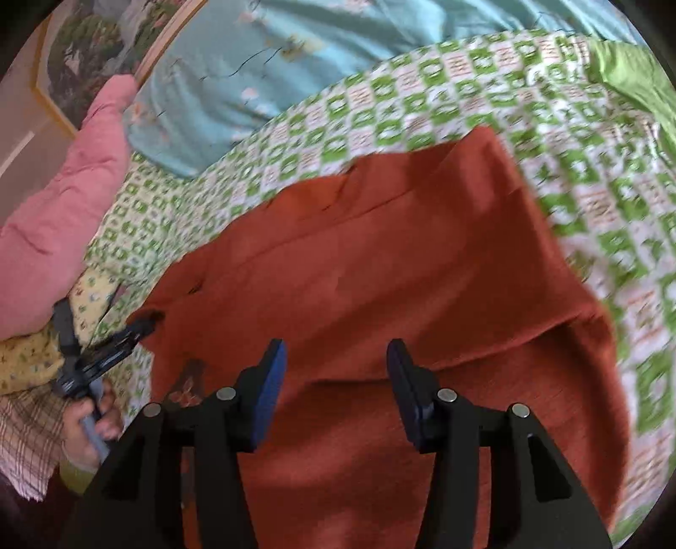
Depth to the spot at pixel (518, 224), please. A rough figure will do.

Looks like 0.14 m.

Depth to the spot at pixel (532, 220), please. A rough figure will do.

Looks like 0.13 m.

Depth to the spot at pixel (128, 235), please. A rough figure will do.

Looks like 0.53 m.

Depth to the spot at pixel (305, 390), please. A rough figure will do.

Looks like 0.19 m.

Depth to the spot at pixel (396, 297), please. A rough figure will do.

Looks like 0.19 m.

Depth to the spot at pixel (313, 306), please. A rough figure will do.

Looks like 0.23 m.

